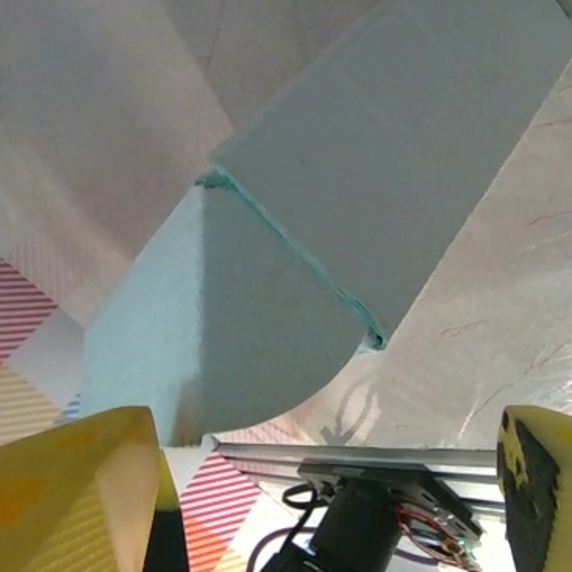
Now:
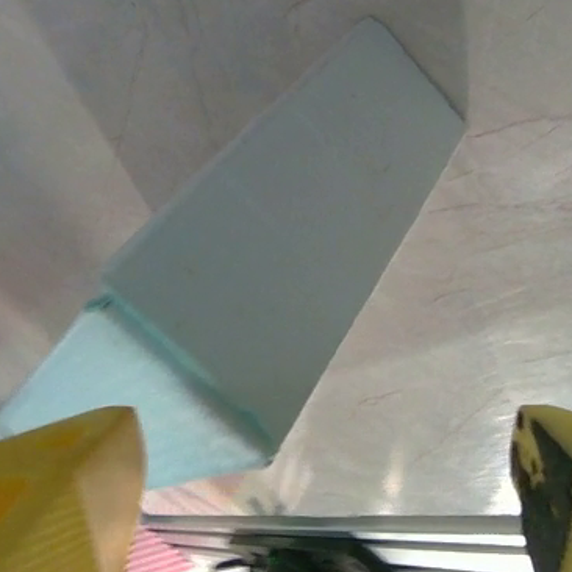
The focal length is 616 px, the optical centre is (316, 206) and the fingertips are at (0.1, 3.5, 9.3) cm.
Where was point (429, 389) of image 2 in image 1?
[517, 319]
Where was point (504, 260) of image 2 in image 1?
out of view
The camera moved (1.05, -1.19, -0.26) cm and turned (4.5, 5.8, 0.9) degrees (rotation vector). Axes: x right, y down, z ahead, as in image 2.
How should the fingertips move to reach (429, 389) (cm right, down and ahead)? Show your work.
Match in image 1: (517, 319)
Lens distortion: small
With the camera's turn undone = (517, 319) rotated by (-4.5, -5.8, -0.9) degrees = (455, 363)
Parallax in x = 455 − 429 = 26 px
Pixels from centre = 455 − 316 = 139 px
Depth = (focal length × move right − pixels from centre × move ahead) ÷ parallax = (616 × 1.05 − 139 × (-0.26)) ÷ 26 = (646.8 − (-36.14)) ÷ 26 = 682.94 ÷ 26 = 26.3 cm
Right of the camera = (x − centre x) × depth ÷ focal length = (429 − 316) × 26.3 ÷ 616 = 4.8 cm
Down from the camera = (y − centre y) × depth ÷ focal length = (389 − 206) × 26.3 ÷ 616 = 7.8 cm
From the fingertips = (right, down, depth) − fingertips = (4.8, 7.8, 26.3) − (0.1, 3.5, 9.3) = (4.7, 4.3, 17.0) cm
Between the fingers? no
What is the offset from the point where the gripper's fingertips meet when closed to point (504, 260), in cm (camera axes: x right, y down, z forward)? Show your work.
Match in image 1: out of view, so can't triangulate
Estimated depth ≈ 19.2 cm
Right of the camera = (x − centre x) × depth ÷ focal length = (504 − 316) × 19.2 ÷ 616 = 5.9 cm
Down from the camera = (y − centre y) × depth ÷ focal length = (260 − 206) × 19.2 ÷ 616 = 1.7 cm
From the fingertips = (right, down, depth) − fingertips = (5.9, 1.7, 19.2) − (0.1, 3.5, 9.3) = (5.8, -1.8, 9.9) cm
Between the fingers? no
